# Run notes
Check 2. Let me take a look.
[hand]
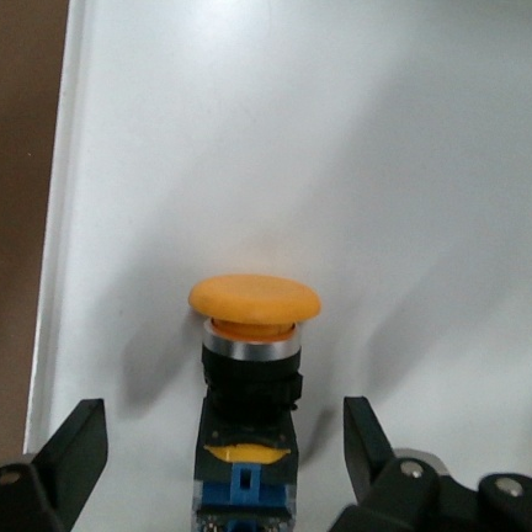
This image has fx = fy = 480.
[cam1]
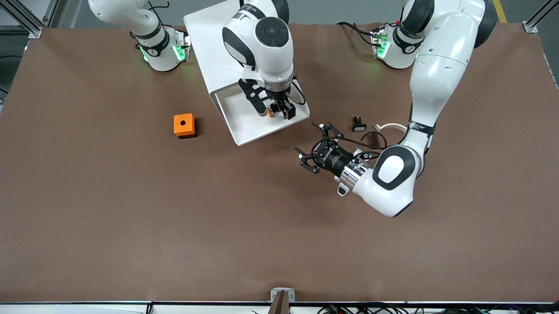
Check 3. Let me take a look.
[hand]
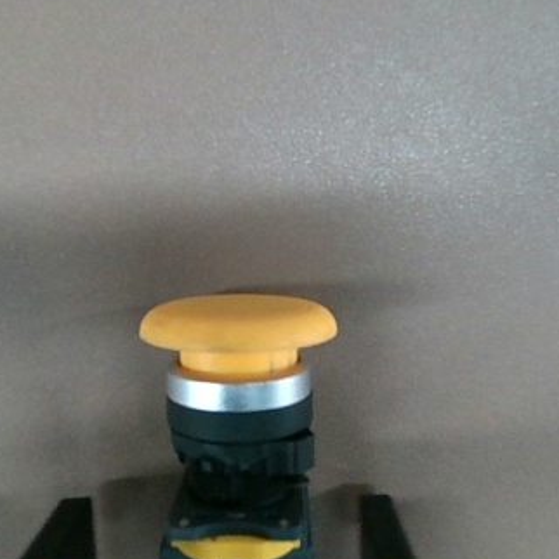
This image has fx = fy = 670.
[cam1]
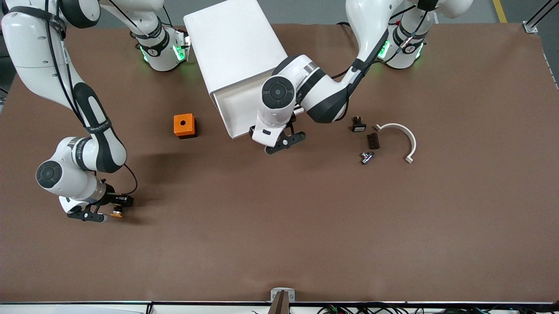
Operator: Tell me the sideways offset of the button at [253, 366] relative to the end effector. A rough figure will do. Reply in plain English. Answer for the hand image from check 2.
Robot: Maybe 1 cm to the right.
